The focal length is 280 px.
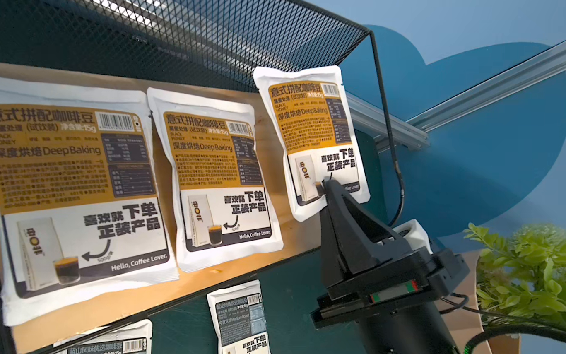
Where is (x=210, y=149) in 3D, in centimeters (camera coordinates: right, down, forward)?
(-5.5, -1.8, 20.5)

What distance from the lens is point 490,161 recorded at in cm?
67.0

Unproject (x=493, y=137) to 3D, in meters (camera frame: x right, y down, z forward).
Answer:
(0.423, -0.070, 0.670)

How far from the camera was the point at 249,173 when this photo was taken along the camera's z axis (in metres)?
0.226

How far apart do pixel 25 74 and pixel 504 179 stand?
0.775 m

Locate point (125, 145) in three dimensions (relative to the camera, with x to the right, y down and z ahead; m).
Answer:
(-0.099, -0.018, 0.163)

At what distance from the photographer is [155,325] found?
0.961ft

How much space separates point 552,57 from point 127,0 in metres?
0.698

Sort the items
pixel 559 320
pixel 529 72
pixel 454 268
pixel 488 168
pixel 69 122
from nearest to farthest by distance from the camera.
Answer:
1. pixel 69 122
2. pixel 454 268
3. pixel 559 320
4. pixel 529 72
5. pixel 488 168

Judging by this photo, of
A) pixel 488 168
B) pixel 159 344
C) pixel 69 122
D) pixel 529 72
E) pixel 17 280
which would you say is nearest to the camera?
pixel 17 280

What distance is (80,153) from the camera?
144 mm

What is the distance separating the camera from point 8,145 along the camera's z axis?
124 millimetres

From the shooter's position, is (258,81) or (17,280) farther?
(258,81)

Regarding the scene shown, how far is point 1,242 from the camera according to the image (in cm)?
11.3

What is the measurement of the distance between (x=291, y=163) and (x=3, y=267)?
191 mm

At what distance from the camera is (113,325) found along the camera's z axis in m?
0.146

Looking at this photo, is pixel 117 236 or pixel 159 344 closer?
pixel 117 236

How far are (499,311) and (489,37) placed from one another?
41.7cm

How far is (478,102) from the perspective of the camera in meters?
0.682

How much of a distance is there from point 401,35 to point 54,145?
516 millimetres

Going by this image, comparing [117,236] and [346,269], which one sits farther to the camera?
[346,269]

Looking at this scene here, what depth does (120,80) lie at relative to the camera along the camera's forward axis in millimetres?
181

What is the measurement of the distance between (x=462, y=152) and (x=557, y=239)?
0.290m
